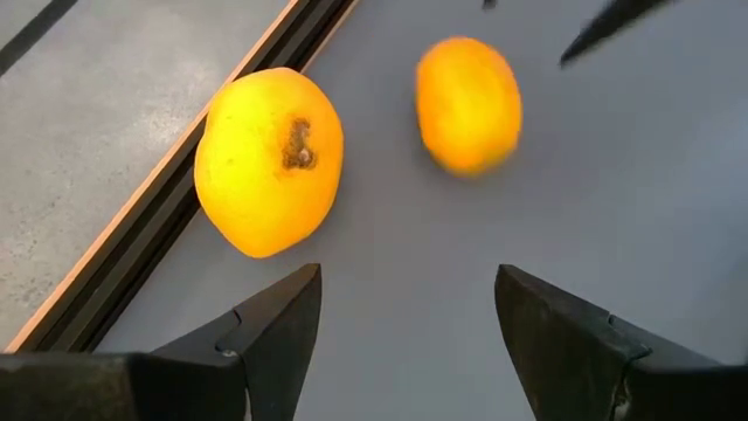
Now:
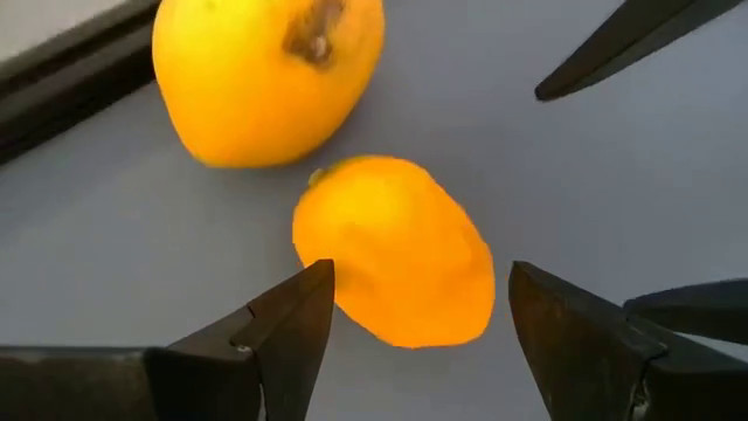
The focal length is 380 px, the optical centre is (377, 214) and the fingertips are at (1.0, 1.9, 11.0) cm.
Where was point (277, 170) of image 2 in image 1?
[305, 244]
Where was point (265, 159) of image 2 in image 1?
[292, 241]
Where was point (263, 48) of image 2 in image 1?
[271, 172]
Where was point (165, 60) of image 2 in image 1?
[212, 205]
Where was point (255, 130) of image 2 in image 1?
[283, 224]
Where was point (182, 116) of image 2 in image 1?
[234, 234]
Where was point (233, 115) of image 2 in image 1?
[266, 221]
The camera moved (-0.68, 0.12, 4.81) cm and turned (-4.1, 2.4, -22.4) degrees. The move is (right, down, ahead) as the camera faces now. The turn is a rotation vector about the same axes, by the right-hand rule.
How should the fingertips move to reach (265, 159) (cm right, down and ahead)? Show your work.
In image 1: (292, 241)
Lens distortion: small
With the camera's turn undone = (292, 241) rotated by (4.1, -2.4, 22.4) degrees = (277, 177)
Disparity in y = 177 − 159 = 18 px
Pixels from centre = 177 − 214 = -37 px
Depth = (focal length × move down − pixels from centre × move ahead) ÷ disparity = (380 × 0.12 − (-37) × 4.81) ÷ 18 = (45.6 − (-177.97)) ÷ 18 = 223.57 ÷ 18 = 12.4 cm
Right of the camera = (x − centre x) × depth ÷ focal length = (265 − 377) × 12.4 ÷ 380 = -3.7 cm
Down from the camera = (y − centre y) × depth ÷ focal length = (159 − 214) × 12.4 ÷ 380 = -1.8 cm
From the fingertips = (right, down, depth) − fingertips = (-3.7, -1.8, 12.4) − (1.0, 1.9, 11.0) = (-4.7, -3.7, 1.4) cm
Between the fingers? no
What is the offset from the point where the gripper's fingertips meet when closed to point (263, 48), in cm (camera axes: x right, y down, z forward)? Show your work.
In image 1: (271, 172)
Lens distortion: small
With the camera's turn undone = (271, 172) rotated by (4.1, -2.4, 22.4) degrees = (282, 103)
Disparity in y = 103 − 48 = 55 px
Pixels from centre = 103 − 214 = -111 px
Depth = (focal length × move down − pixels from centre × move ahead) ÷ disparity = (380 × 0.12 − (-111) × 4.81) ÷ 55 = (45.6 − (-533.91)) ÷ 55 = 579.51 ÷ 55 = 10.5 cm
Right of the camera = (x − centre x) × depth ÷ focal length = (263 − 377) × 10.5 ÷ 380 = -3.1 cm
Down from the camera = (y − centre y) × depth ÷ focal length = (48 − 214) × 10.5 ÷ 380 = -4.6 cm
From the fingertips = (right, down, depth) − fingertips = (-3.1, -4.6, 10.5) − (1.0, 1.9, 11.0) = (-4.1, -6.5, -0.5) cm
Between the fingers? no
